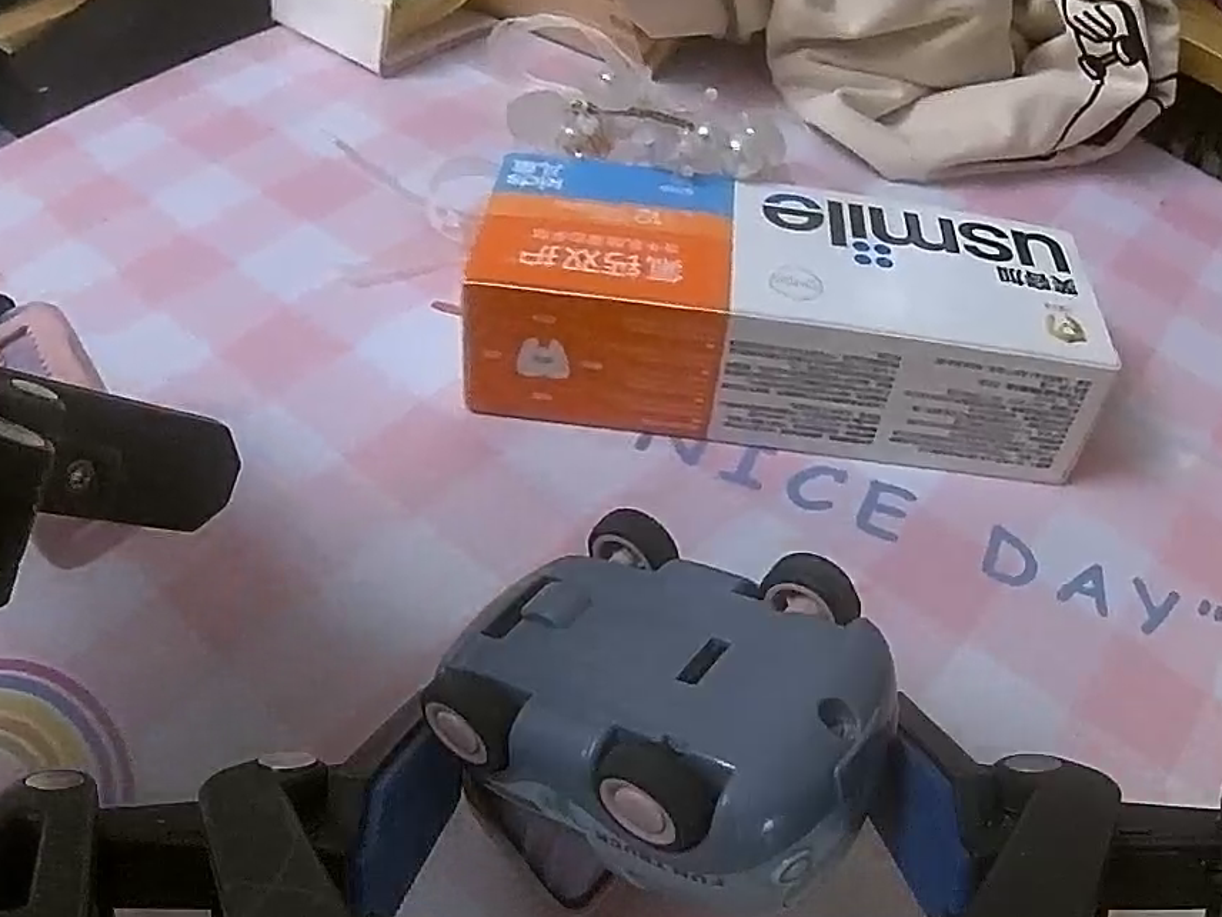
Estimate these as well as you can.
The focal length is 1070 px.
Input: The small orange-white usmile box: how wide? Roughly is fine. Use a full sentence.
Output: The small orange-white usmile box measures 6 centimeters across.
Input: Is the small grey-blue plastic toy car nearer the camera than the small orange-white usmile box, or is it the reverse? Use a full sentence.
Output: Between the small grey-blue plastic toy car and the small orange-white usmile box, the one closer to the camera is the small grey-blue plastic toy car.
